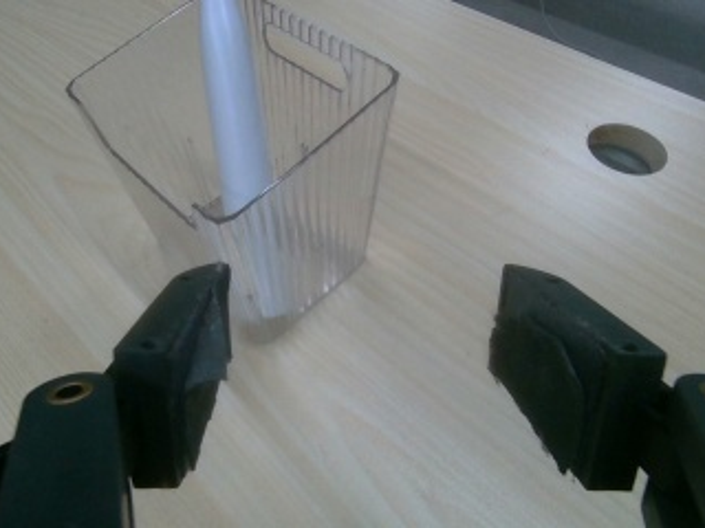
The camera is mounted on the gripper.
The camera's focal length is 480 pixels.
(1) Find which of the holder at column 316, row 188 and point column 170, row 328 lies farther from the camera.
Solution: The holder at column 316, row 188.
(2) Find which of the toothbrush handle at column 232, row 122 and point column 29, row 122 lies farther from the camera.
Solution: Point column 29, row 122.
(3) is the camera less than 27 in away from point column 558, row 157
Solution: Yes.
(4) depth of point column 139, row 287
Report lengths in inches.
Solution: About 10.0 in.
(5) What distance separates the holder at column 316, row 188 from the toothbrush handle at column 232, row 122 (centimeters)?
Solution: About 6.2 cm.
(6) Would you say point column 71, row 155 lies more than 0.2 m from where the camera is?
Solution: Yes.
